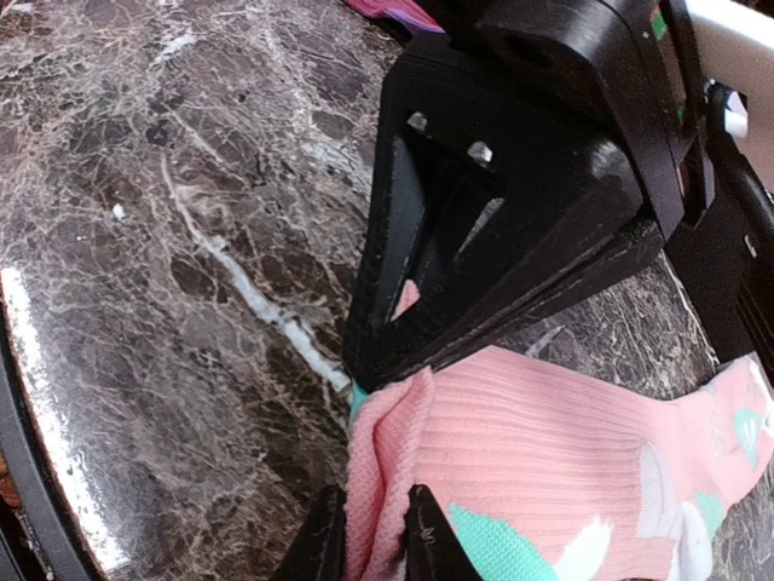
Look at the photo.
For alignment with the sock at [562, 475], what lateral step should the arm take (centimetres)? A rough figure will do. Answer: 6 centimetres to the right
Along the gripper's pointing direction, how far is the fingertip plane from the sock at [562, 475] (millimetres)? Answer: 16 millimetres
